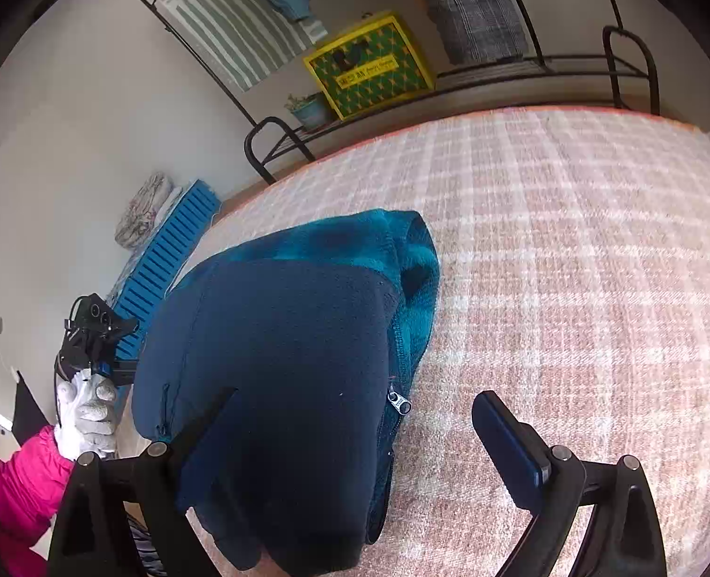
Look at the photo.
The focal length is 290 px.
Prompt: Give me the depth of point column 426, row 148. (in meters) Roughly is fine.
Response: approx. 0.32 meters

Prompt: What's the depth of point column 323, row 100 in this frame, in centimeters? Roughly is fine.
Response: approx. 83 centimeters

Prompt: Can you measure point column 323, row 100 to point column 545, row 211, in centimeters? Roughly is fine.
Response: approx. 91 centimeters

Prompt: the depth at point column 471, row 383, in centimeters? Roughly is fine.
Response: approx. 15 centimeters

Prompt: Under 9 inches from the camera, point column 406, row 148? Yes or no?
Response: no

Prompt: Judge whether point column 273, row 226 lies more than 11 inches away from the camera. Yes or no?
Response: yes

